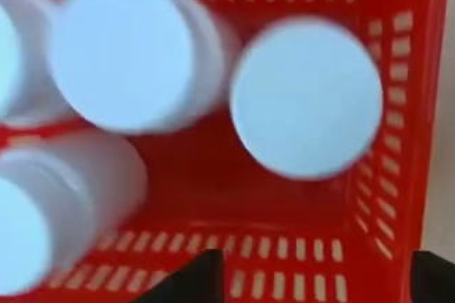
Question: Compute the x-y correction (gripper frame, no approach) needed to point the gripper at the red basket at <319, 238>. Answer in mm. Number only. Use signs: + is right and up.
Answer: (7, -27)

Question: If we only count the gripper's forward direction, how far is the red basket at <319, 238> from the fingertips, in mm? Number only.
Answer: 74

